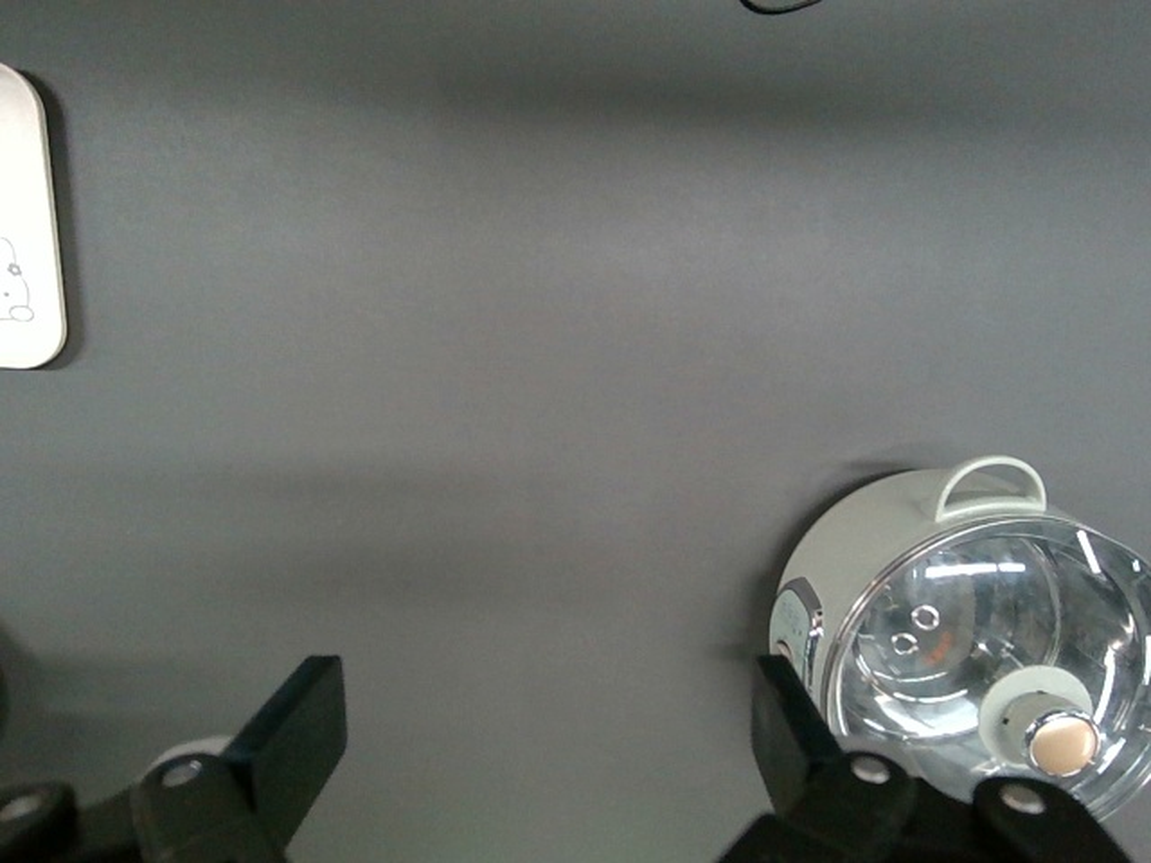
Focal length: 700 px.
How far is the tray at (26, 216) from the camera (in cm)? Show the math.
Actual span ≈ 20.5 cm
Opposite edges: (34, 87), (34, 369)
Span in the image = 369 − 87 = 282 px
Distance from the camera = focal length × actual span ÷ span in the image = 700 × 20.5 ÷ 282 = 50.9 cm
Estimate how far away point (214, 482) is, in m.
0.556
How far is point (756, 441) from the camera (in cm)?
54.5
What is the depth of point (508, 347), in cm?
53.2
